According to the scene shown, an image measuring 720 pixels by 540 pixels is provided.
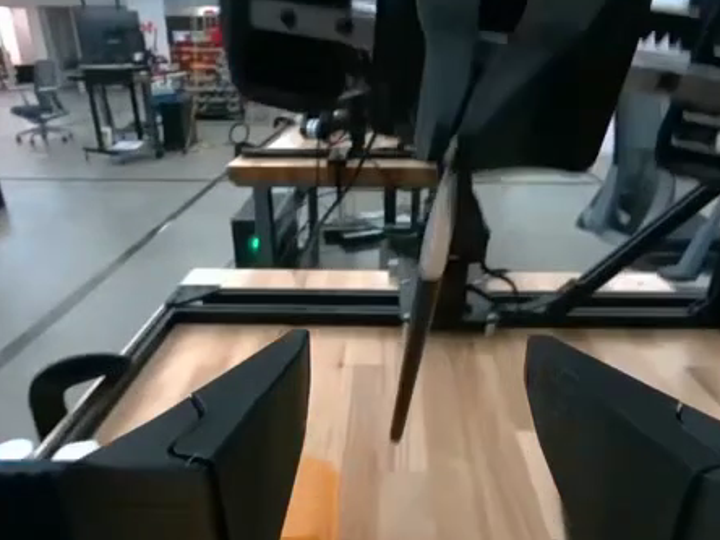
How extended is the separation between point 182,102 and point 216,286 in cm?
468.8

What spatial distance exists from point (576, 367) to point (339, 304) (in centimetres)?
66.2

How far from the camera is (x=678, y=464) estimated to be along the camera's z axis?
59 millimetres

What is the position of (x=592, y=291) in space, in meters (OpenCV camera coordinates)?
(0.306, 0.028, 0.680)

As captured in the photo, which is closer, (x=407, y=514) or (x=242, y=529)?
(x=242, y=529)

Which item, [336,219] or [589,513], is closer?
[589,513]

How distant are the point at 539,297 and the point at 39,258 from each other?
10.170 feet

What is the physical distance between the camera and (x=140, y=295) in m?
2.575

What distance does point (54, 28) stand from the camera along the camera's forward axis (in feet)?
16.029

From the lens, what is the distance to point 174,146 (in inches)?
201.40

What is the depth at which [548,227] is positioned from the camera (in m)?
3.242

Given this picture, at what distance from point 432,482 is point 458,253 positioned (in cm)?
30.2

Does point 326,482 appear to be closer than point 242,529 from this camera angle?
No

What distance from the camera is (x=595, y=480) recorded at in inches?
3.06

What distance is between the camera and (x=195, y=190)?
422.0cm

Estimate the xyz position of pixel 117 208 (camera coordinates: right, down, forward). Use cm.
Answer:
(-175.5, -44.7, 384.9)

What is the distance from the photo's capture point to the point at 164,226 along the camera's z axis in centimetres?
348.3

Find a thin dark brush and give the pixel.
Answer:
(419,310)
